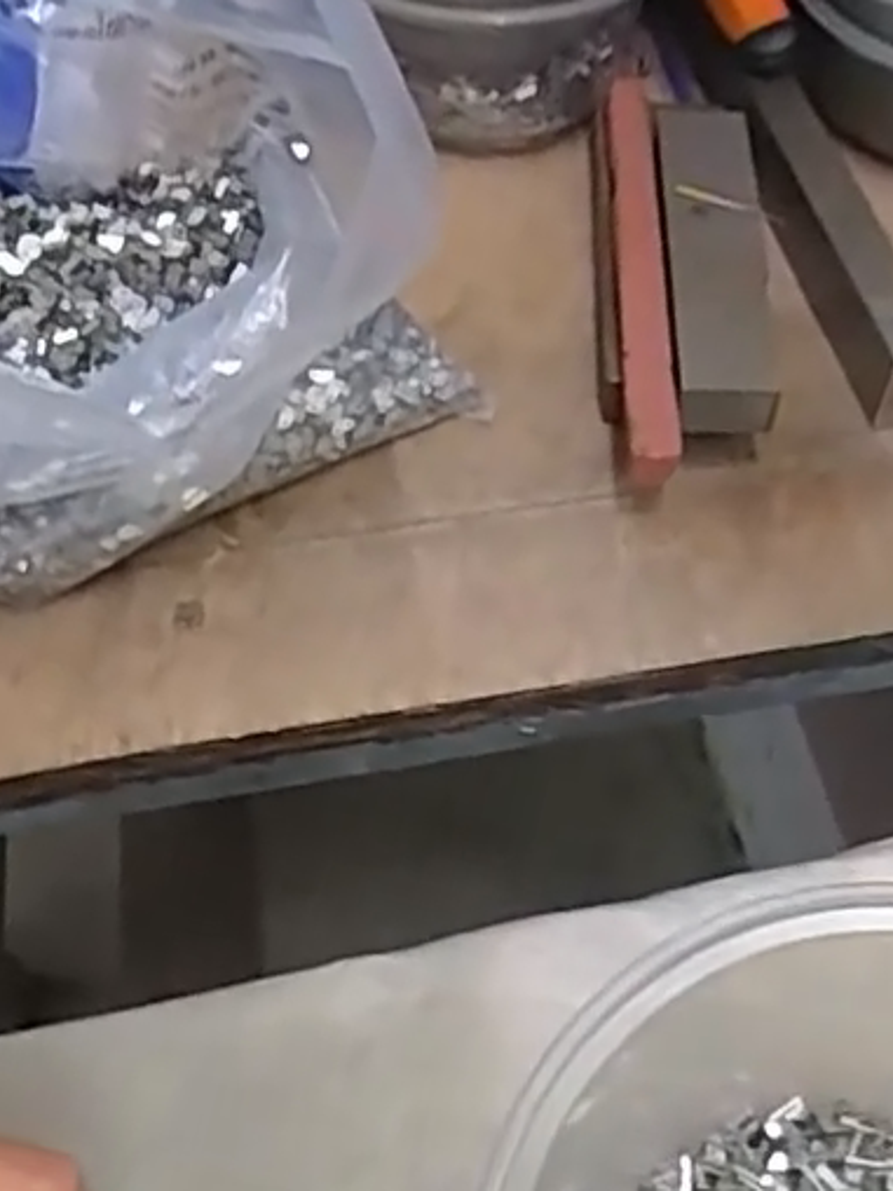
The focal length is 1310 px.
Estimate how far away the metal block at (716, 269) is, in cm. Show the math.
Edge pixels: (701, 108), (732, 433)
True size ~ 8.8 cm
Size in the image = sqrt((732 - 701)**2 + (433 - 108)**2) = 326 px
Depth = focal length * true size / size in the image = 1310 * 8.8 / 326 = 35.4 cm
